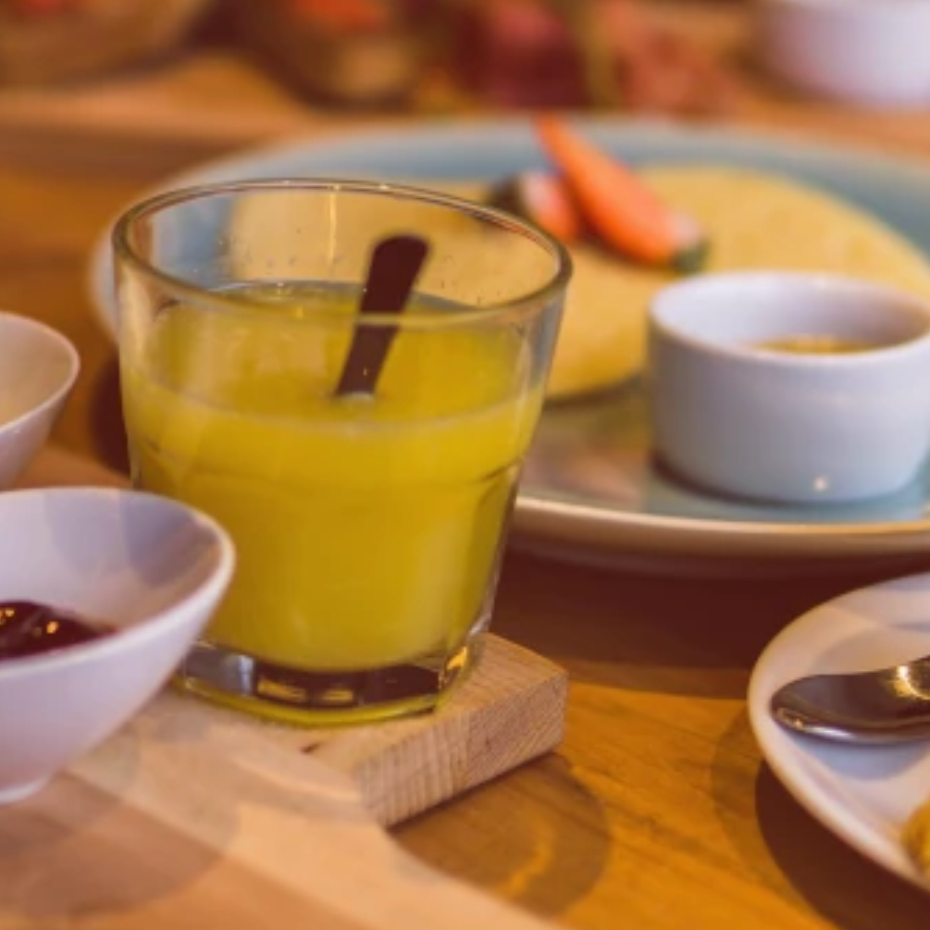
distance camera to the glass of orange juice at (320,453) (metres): 0.73
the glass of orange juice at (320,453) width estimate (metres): 0.08
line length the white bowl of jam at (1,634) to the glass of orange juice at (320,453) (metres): 0.07
